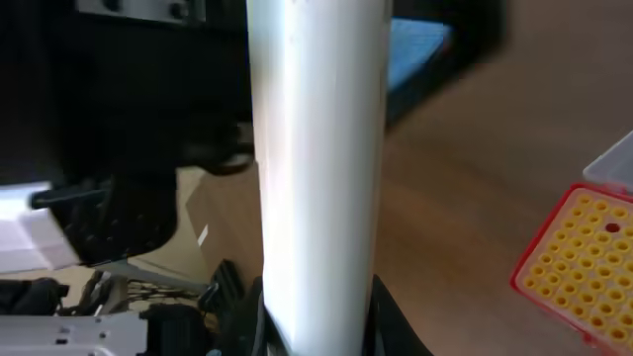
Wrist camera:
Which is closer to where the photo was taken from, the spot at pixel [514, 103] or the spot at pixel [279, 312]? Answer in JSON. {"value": "spot at pixel [279, 312]"}
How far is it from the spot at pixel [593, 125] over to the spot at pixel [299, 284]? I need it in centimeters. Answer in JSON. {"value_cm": 32.3}
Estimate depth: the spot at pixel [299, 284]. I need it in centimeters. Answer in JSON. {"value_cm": 6.4}
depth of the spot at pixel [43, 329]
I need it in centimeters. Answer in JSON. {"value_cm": 27.7}
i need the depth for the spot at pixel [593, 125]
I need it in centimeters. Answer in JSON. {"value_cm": 27.1}
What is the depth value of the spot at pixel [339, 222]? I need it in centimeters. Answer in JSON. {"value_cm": 6.1}
